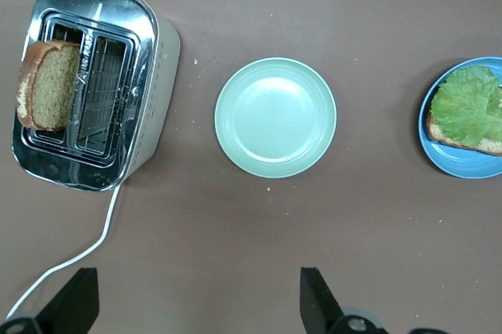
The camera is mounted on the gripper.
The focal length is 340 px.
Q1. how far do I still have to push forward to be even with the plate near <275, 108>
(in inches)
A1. 16.6 inches ahead.

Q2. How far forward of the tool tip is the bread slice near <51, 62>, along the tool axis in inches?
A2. 8.9 inches.

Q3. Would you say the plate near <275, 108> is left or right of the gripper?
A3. Right!

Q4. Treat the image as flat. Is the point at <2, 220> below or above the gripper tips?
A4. In the image, the point at <2, 220> is above the gripper tips.

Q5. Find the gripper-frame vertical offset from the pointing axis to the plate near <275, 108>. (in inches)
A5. For the arm to point straight at the plate near <275, 108>, its up/down shift in gripper coordinates is 3.4 inches up.

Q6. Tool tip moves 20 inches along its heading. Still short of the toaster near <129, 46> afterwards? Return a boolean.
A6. False

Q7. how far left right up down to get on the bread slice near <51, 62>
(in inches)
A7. 7.0 inches left and 5.3 inches up to line up with the bread slice near <51, 62>.

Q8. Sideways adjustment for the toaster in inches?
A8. I'd say 3.8 inches left.

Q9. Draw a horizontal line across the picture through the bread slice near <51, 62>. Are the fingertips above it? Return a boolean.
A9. False.

